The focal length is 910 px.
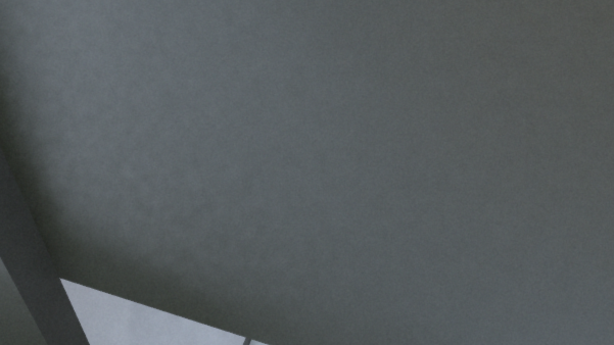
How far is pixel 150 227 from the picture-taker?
0.384 m

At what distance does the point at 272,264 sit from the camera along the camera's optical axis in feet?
1.229

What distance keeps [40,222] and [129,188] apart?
0.246 ft

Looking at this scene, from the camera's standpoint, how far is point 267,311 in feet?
1.353

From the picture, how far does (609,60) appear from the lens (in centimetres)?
22.7

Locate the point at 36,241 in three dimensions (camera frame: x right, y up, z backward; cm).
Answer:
(-12.4, -3.2, -42.2)

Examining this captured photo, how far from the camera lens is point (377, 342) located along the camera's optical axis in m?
0.400

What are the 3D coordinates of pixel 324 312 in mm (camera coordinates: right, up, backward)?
(8, -61, -394)

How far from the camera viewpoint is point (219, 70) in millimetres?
284

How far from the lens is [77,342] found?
0.503 meters

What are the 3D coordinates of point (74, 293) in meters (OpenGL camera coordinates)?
(-0.139, -0.072, -0.548)

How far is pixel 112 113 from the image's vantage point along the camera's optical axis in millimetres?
324

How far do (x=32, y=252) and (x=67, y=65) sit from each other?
141mm

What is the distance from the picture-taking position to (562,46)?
0.750 ft
